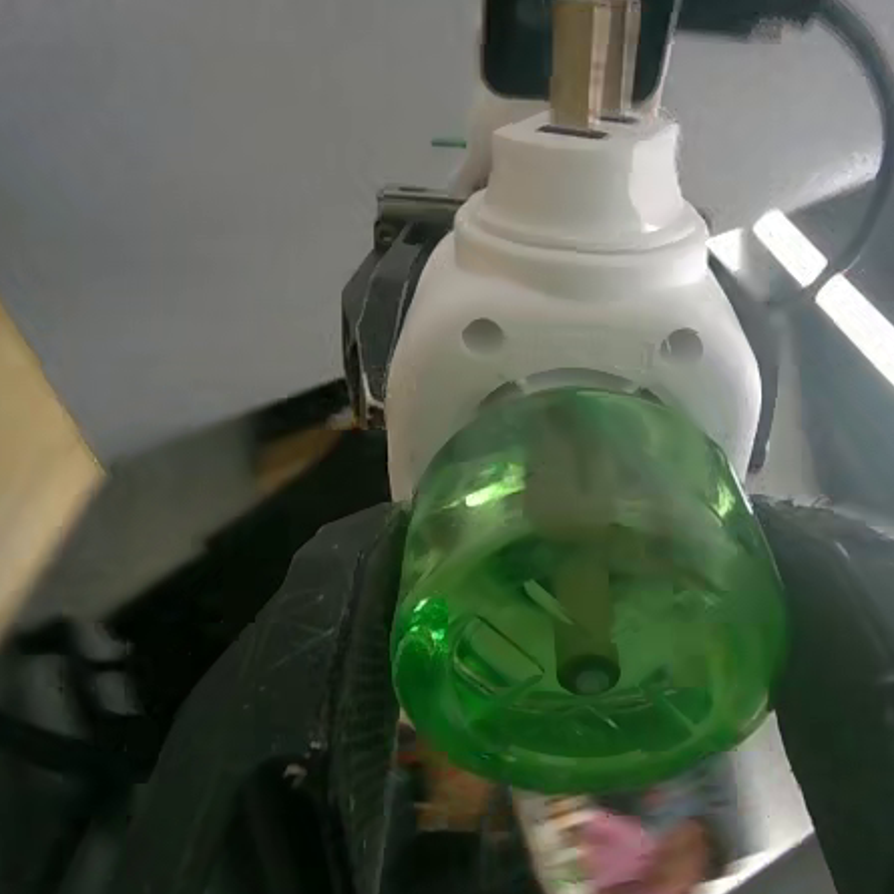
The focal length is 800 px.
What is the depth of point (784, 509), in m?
0.089
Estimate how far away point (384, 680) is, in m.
0.079
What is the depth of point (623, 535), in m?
0.071
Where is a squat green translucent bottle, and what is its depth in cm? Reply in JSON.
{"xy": [589, 627], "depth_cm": 7.6}
